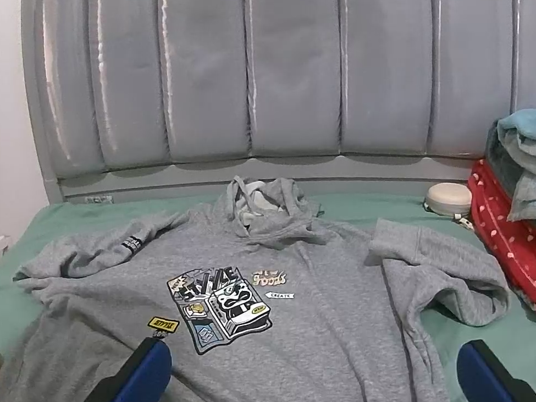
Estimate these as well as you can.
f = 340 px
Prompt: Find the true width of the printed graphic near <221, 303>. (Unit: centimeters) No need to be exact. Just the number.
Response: 10

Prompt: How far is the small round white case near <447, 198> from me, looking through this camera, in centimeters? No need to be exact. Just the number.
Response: 58

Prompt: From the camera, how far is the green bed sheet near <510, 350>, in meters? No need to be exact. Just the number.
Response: 0.34

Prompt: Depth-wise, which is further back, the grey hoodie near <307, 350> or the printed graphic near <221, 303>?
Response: printed graphic

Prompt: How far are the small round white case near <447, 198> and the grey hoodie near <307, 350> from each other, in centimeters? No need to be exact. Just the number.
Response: 40

